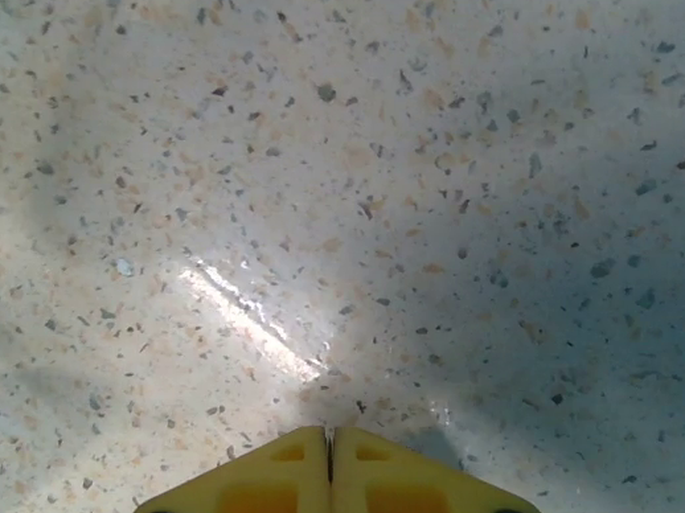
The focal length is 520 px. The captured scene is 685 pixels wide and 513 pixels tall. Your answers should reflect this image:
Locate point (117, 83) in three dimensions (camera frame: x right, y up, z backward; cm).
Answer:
(-5.0, 3.8, -11.2)

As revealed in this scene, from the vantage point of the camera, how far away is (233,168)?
0.110 m

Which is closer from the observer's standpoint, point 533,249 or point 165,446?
point 533,249

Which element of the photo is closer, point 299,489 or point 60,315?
point 299,489

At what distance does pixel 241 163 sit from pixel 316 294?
32 mm

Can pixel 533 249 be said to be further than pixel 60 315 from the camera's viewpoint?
No

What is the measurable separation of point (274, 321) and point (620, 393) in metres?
0.072

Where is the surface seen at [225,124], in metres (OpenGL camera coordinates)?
(-0.025, 0.028, -0.109)

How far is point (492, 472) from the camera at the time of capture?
0.111 meters

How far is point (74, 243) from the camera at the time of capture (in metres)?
0.122

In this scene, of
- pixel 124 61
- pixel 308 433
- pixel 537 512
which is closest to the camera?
pixel 537 512

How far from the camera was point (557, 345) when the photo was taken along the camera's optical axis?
0.338 feet

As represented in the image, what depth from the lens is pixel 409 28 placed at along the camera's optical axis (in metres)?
0.097

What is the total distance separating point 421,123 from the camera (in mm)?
100

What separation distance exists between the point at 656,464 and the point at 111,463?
0.127m

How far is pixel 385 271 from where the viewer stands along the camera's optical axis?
0.352 feet

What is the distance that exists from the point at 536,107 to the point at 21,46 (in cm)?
11.2

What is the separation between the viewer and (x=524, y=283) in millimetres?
102

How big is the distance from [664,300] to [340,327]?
6.2 centimetres

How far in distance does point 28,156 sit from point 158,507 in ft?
0.310

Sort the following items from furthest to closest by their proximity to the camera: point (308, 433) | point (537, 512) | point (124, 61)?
1. point (124, 61)
2. point (308, 433)
3. point (537, 512)

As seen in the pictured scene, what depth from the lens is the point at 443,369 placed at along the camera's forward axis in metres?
0.109

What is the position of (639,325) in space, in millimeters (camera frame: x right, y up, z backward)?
(56, -13, -99)
